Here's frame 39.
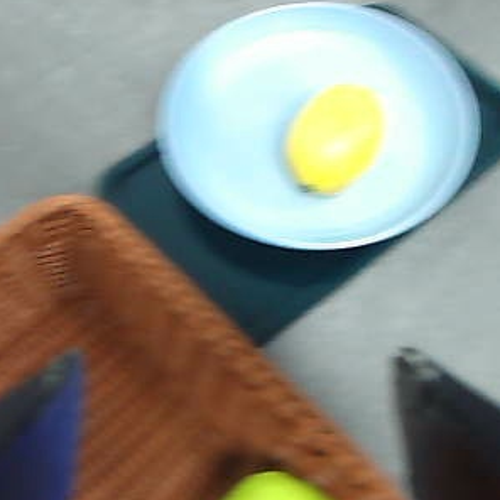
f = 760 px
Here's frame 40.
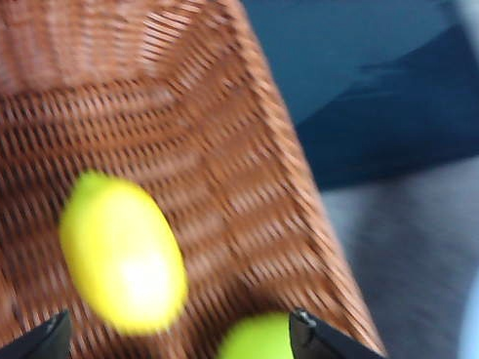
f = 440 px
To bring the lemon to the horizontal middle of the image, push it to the right.
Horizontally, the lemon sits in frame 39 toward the right.
